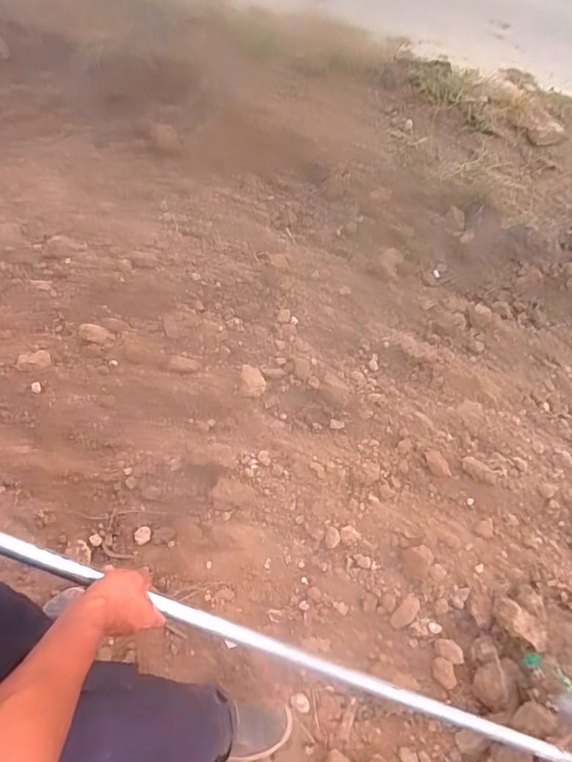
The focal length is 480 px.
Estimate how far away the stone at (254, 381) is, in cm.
146.5
